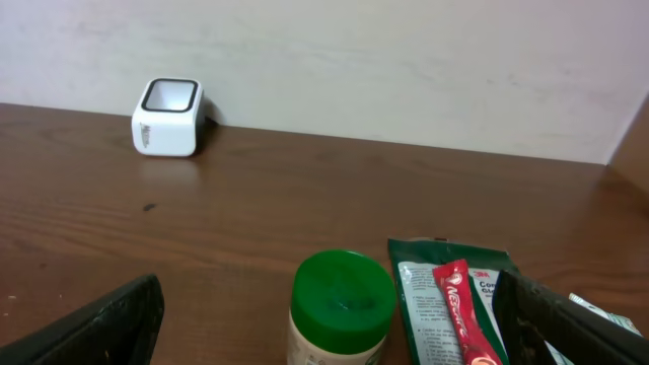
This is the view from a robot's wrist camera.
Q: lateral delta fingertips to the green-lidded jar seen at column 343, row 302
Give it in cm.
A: Best guess: 1.3 centimetres right.
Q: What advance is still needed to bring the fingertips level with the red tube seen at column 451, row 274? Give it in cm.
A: Around 16.9 centimetres forward.
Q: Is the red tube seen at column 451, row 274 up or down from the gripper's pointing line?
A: Move the gripper down.
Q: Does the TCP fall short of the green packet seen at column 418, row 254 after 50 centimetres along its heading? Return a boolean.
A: false
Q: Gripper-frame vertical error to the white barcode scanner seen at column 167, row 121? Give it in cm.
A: Move 4.4 centimetres down.
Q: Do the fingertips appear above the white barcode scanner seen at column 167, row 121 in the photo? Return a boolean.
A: False.
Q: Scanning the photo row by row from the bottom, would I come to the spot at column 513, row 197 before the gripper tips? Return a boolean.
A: False.
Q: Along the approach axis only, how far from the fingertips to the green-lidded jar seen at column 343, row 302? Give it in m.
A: 0.078 metres in the pointing direction.
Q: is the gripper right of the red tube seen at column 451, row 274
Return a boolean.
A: false
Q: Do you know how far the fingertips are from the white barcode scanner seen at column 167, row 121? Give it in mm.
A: Something like 445 millimetres.
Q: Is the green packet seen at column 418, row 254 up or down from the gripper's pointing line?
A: It's down.
